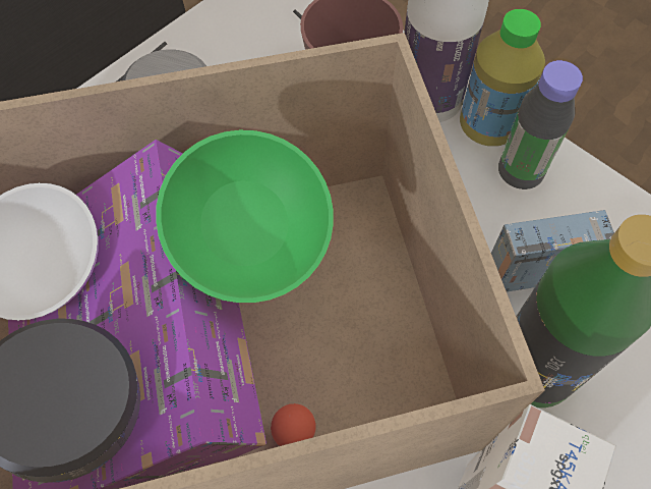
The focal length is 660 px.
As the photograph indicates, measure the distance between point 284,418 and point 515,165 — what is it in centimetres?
29.3

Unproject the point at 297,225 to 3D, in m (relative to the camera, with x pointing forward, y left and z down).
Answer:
(0.447, 0.019, -0.013)

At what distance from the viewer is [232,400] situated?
402mm

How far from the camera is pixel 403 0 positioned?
6.461 ft

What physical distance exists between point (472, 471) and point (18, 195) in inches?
14.07

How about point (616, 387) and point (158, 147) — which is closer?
point (158, 147)

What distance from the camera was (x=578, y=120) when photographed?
1759 millimetres

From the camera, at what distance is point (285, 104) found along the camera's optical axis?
19.23 inches

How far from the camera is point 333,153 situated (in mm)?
557

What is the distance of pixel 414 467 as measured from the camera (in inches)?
18.82

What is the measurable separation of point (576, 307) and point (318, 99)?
23.8 centimetres

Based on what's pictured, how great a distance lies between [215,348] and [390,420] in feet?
0.413

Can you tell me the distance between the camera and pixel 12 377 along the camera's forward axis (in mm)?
364

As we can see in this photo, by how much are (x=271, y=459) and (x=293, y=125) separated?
0.268 metres

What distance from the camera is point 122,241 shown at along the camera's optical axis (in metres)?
0.449

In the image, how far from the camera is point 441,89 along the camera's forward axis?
0.592 metres

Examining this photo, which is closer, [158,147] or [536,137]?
[158,147]

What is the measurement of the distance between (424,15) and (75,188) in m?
0.304

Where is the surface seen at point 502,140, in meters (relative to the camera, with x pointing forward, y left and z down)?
(0.615, -0.167, -0.098)

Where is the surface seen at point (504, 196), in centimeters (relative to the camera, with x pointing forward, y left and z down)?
(59.7, -16.3, -4.4)
